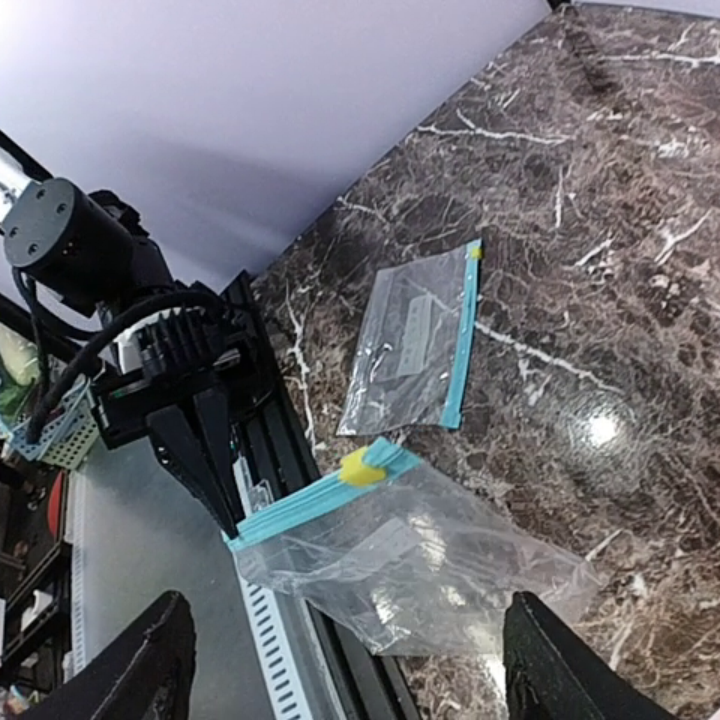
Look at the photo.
### Where does the pale blue zipper strip @ (470, 303) sit laterally compared with the fingertips? A rough figure will do. Tell me briefly.
Just about 111 mm to the right.

### How far sideways must you move the gripper to be aligned with the bag @ (410, 374)? A rough figure will do. Tell me briefly.
55 mm to the right to line up with the bag @ (410, 374).

### How deep is the bag @ (410, 374) relative to the fingertips, in the gripper's pointing direction? A rough figure will do. Tell me briefly.
About 352 mm along the axis.

